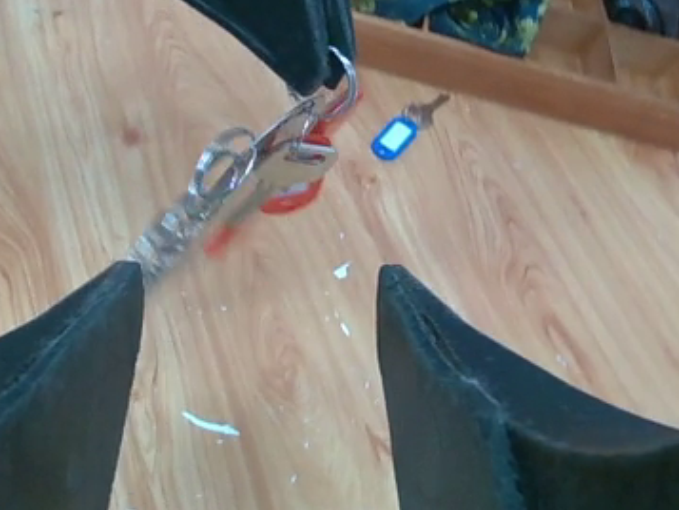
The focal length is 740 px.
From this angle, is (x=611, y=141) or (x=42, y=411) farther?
(x=611, y=141)

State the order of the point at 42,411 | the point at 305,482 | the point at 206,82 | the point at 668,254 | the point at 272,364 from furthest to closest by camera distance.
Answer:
the point at 668,254, the point at 206,82, the point at 272,364, the point at 305,482, the point at 42,411

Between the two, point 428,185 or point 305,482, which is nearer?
point 305,482

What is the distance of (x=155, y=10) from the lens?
57.7 centimetres

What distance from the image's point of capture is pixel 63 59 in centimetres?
52.5

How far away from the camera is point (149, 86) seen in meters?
0.54

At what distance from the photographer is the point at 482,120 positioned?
61.9 centimetres

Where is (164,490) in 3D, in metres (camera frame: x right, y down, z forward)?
(-0.094, 0.125, 0.401)

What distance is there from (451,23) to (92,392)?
1.770 feet

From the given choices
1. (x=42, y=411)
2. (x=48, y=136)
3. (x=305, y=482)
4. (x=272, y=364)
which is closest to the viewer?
(x=42, y=411)

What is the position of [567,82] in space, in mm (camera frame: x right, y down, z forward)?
(187, -142, 610)

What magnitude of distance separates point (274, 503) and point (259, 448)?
3.1cm

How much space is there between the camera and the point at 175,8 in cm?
58.4

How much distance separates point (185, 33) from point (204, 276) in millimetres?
220

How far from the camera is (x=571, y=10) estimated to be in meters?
0.66

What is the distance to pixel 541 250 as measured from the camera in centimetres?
56.4

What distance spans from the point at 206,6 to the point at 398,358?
0.12m

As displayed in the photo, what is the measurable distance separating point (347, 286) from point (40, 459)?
1.355 feet

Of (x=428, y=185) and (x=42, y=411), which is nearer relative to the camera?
(x=42, y=411)

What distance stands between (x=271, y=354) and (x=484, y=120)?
11.32 inches

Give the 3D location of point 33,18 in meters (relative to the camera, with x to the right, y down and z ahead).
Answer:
(-0.234, -0.181, 0.537)

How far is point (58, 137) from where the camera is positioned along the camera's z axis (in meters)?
0.49

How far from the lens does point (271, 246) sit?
1.628ft
